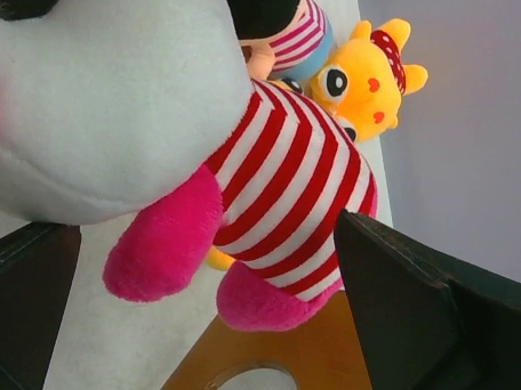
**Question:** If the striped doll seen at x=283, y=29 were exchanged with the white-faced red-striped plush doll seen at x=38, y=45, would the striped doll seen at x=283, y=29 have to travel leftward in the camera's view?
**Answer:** yes

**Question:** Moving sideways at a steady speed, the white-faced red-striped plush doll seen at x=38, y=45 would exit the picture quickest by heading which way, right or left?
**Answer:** left

